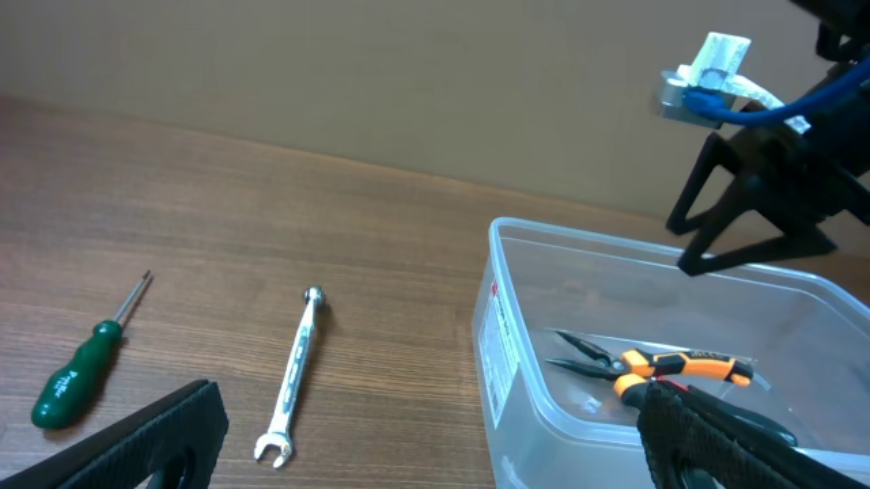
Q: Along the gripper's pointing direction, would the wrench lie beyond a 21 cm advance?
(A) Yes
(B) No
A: B
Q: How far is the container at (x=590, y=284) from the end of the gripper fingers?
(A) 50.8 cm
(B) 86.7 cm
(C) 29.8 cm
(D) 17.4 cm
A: C
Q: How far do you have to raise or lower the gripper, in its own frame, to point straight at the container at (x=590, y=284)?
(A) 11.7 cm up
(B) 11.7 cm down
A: B
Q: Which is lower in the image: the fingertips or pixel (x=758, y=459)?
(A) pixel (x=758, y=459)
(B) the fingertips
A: A
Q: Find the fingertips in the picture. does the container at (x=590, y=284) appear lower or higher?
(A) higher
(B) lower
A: A
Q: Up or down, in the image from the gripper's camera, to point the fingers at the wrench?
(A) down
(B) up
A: A
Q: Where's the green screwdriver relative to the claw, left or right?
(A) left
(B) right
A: A
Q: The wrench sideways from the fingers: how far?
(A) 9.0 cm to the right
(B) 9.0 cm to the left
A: B
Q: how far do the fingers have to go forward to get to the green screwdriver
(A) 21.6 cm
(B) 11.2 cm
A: B
